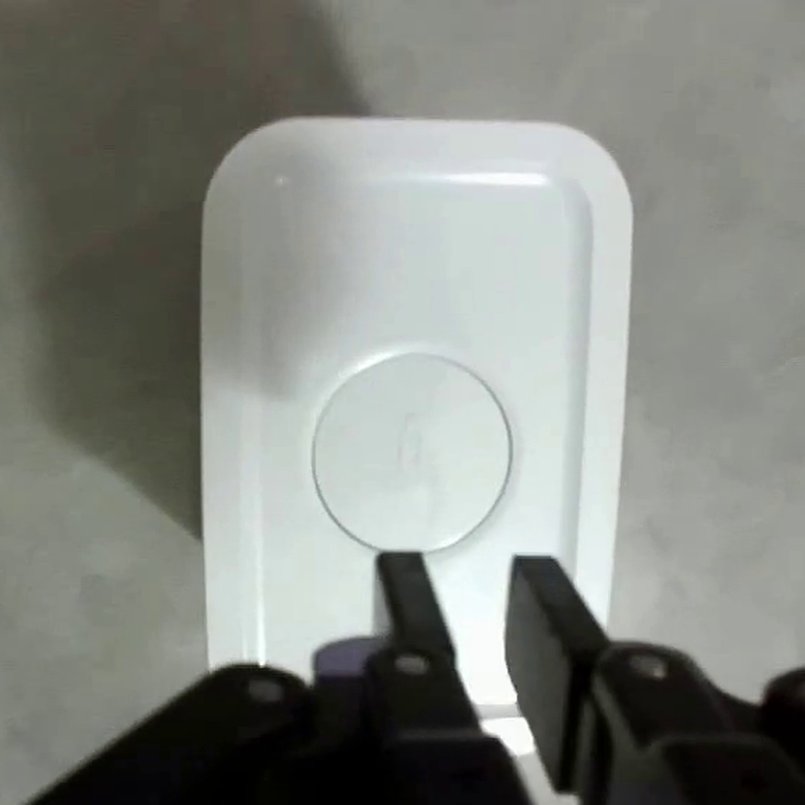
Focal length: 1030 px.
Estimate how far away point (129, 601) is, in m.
0.425
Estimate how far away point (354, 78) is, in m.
0.393
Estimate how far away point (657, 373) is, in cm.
42.6
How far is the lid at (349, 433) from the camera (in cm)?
26.1
